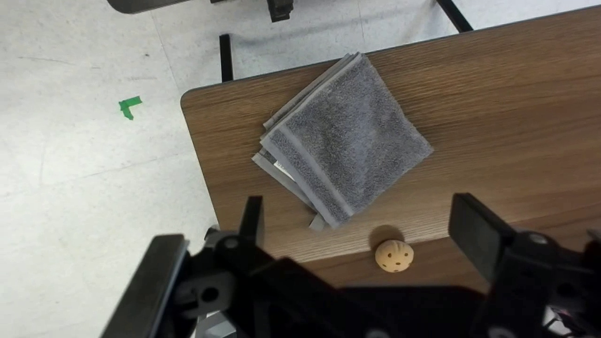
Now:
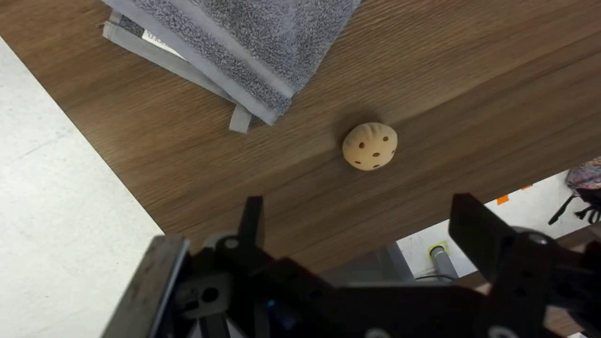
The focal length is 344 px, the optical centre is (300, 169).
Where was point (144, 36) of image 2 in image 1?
[275, 164]
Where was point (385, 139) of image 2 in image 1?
[406, 254]
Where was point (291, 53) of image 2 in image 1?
[360, 192]
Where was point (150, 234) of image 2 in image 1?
hidden
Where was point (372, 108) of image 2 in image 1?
[400, 231]
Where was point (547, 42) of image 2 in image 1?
[521, 214]
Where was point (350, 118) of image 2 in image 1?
[384, 234]
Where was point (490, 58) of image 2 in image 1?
hidden
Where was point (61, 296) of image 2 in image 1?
[65, 305]
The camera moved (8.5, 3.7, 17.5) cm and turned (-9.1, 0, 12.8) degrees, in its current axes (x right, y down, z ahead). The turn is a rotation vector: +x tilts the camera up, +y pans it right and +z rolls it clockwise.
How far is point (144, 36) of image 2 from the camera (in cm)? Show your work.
Same point in image 1: (275, 164)
Lens distortion: small
With the camera's turn undone = (275, 164) rotated by (9.1, 0, -12.8) degrees = (268, 115)
Shift in x = 268 - 144 = 124 px
Pixels from centre = 268 - 300 = -32 px
Depth = (focal length × move right - pixels from centre × move ahead) / shift = (344 × 8.5 - (-32) × 17.5) / 124 = (2924 - (-560)) / 124 = 3484 / 124 = 28.1 cm
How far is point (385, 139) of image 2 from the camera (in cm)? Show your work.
Same point in image 1: (406, 254)
Lens distortion: small
With the camera's turn undone = (406, 254) rotated by (9.1, 0, -12.8) degrees = (414, 173)
Shift in y = 173 - 139 = 34 px
Pixels from centre = 173 - 169 = 4 px
Depth = (focal length × move down - pixels from centre × move ahead) / shift = (344 × 3.7 - 4 × 17.5) / 34 = (1272.8 - 70) / 34 = 1202.8 / 34 = 35.4 cm
